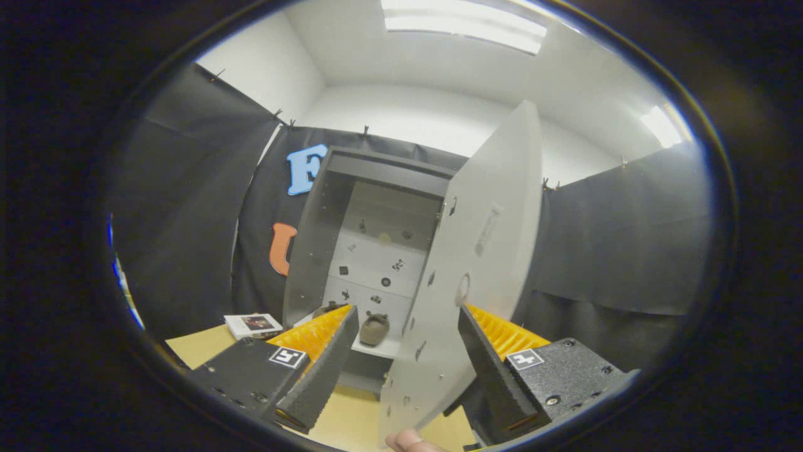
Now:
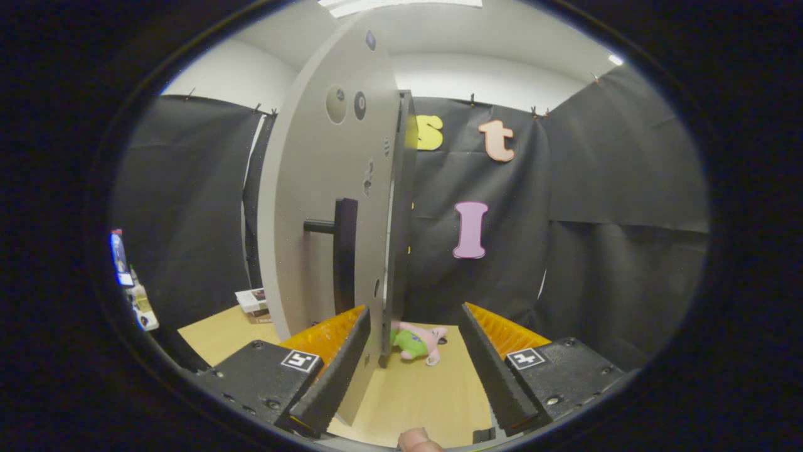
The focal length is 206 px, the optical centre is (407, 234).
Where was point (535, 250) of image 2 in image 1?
[515, 313]
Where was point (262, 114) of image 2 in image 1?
[279, 122]
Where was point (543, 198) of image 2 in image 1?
[532, 269]
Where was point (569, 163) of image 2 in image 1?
[565, 243]
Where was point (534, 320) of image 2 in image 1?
hidden
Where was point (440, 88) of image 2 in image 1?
[465, 146]
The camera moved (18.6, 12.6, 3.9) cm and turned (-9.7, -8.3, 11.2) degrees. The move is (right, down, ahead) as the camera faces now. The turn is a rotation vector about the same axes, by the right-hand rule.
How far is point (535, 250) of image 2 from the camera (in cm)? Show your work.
In image 1: (515, 313)
Lens distortion: too large to triangulate
Depth by eye ≈ 92.8 cm
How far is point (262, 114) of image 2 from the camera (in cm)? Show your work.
In image 1: (279, 122)
Lens distortion: too large to triangulate
Depth by eye ≈ 95.8 cm
